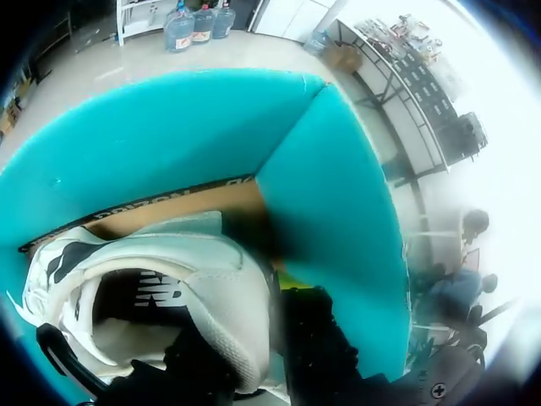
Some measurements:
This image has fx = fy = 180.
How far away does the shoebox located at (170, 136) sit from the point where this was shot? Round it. 8 cm
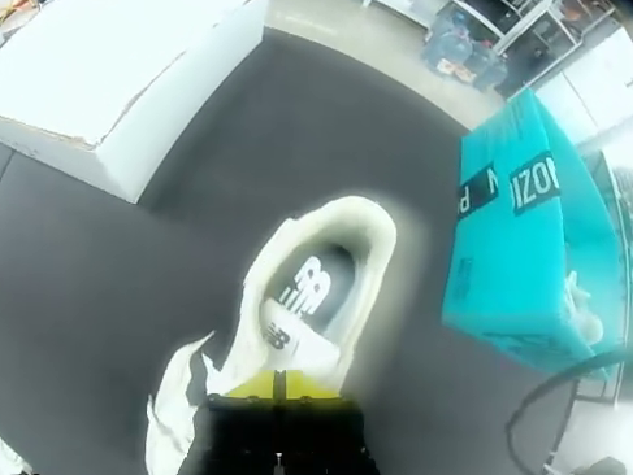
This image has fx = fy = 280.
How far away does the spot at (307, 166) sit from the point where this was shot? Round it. 28 cm
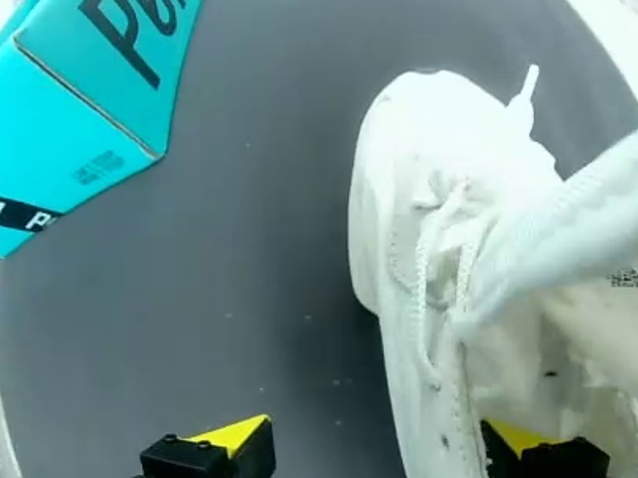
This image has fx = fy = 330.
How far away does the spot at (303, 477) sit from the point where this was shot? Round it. 15 cm
